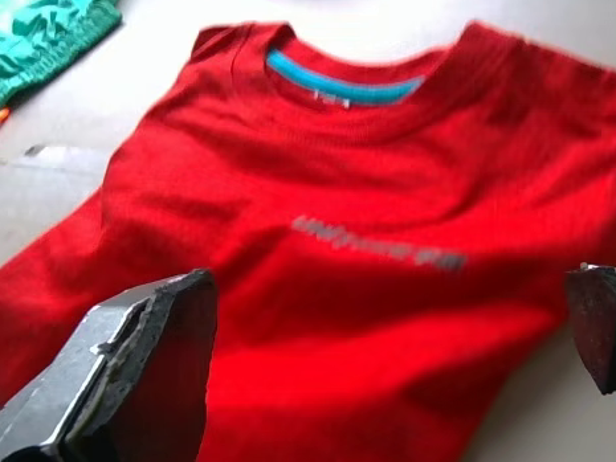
Operator: Find the distance between pixel (170,175) and pixel (482,176). In cm, please. Number only.
Robot: 14.2
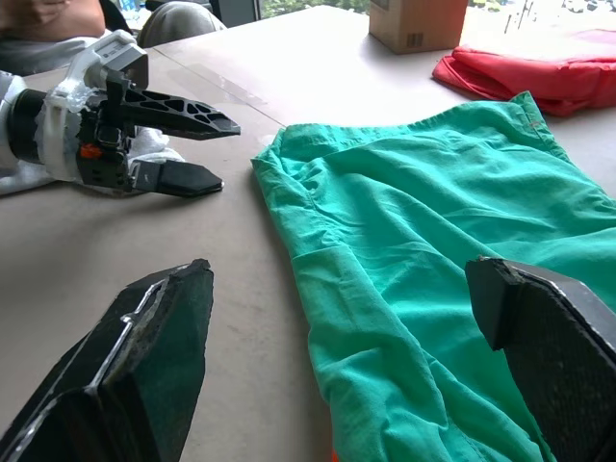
Operator: Find the distance between pixel (391,351) and pixel (404,339). In cm, please. Number only.
Robot: 0.9
